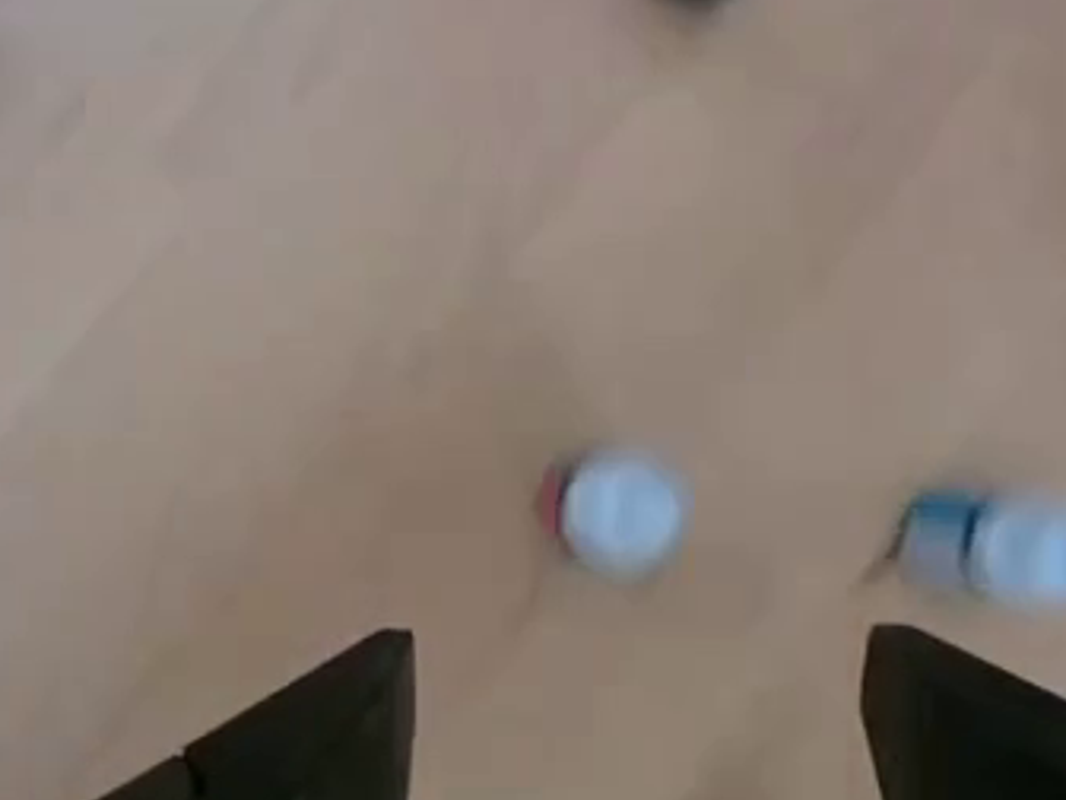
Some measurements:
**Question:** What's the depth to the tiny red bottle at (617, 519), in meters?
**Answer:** 0.165 m

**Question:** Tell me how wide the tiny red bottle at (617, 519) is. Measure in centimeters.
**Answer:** 2.3 cm

